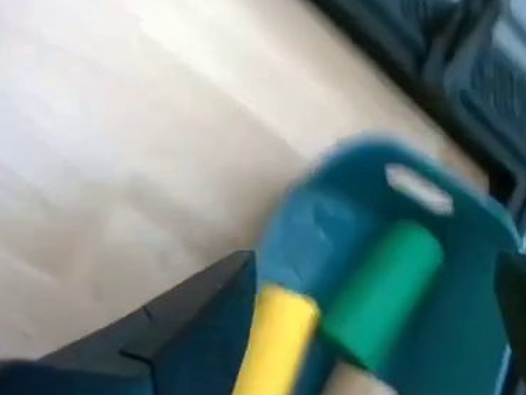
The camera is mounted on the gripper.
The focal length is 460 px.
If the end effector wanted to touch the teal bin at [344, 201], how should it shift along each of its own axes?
left: 4 mm / down: 23 mm / forward: 98 mm
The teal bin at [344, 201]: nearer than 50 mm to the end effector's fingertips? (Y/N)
N
